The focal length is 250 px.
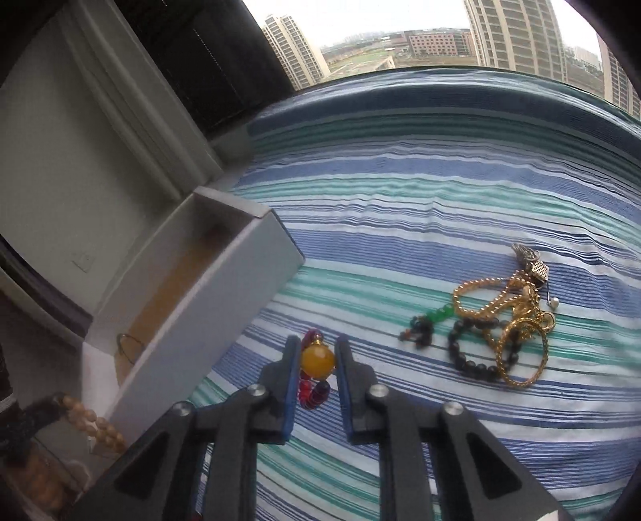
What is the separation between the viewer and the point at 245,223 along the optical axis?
0.35 metres

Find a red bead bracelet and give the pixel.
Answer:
(317, 361)

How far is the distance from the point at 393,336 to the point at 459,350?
0.238ft

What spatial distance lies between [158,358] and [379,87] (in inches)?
24.79

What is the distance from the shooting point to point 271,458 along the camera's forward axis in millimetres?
212

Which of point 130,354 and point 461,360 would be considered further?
point 130,354

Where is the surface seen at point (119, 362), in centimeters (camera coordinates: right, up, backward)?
(-46.3, -20.1, -41.2)

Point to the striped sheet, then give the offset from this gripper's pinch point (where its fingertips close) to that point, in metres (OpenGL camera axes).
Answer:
(401,209), offset (0.124, 0.137, -0.211)

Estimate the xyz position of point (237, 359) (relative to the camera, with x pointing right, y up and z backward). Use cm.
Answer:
(-10.6, -11.0, -30.4)

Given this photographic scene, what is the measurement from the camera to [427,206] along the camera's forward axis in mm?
322

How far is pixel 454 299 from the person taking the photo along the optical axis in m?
0.23

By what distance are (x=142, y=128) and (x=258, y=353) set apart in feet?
2.77

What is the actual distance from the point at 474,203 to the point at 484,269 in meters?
0.12

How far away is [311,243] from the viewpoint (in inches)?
14.67

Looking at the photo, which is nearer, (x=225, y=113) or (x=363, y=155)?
(x=363, y=155)

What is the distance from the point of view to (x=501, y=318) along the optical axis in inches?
7.92

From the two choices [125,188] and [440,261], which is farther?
[125,188]

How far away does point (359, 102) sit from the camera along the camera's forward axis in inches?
17.57

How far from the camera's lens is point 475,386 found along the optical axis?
18.0 centimetres
